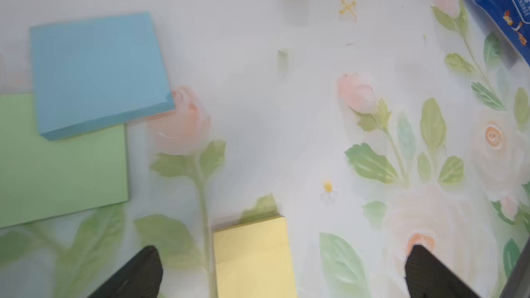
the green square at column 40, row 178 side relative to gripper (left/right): left
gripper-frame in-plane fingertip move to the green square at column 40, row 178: 15.7 centimeters to the left / 2.3 centimeters down
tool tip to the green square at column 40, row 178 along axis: 7.0 centimeters
